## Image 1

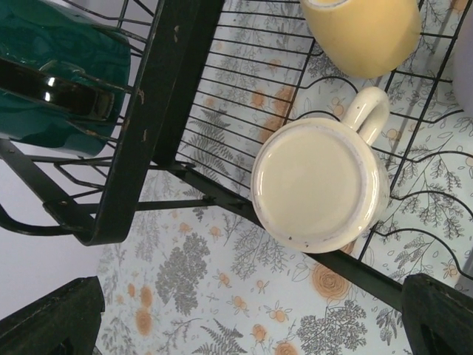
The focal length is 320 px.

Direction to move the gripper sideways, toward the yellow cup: right.
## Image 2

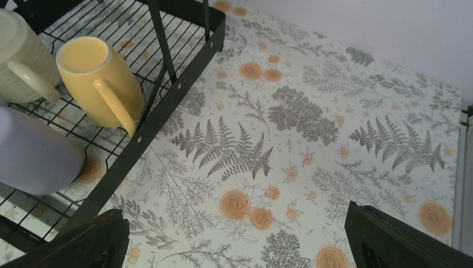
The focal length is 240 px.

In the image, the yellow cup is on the left.
